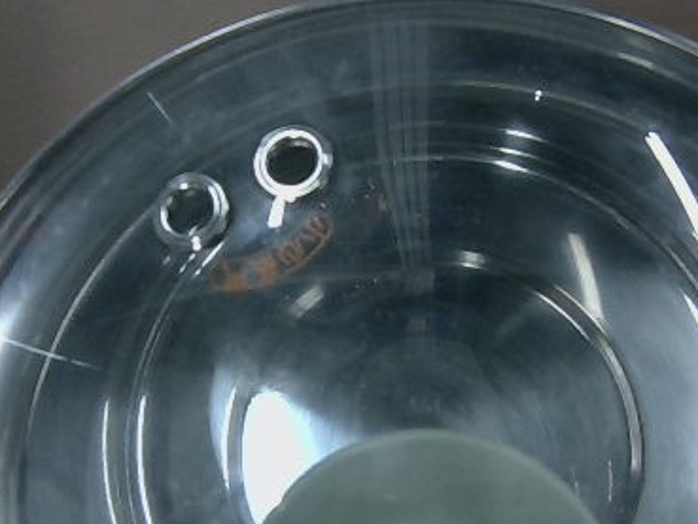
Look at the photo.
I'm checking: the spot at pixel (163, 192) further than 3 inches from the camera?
Yes.
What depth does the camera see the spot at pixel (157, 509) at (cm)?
25.5
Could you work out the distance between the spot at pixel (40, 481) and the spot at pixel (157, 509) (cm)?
5.0
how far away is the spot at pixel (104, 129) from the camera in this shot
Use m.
0.197
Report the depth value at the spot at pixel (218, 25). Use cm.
32.2
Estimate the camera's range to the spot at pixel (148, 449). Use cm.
25.4
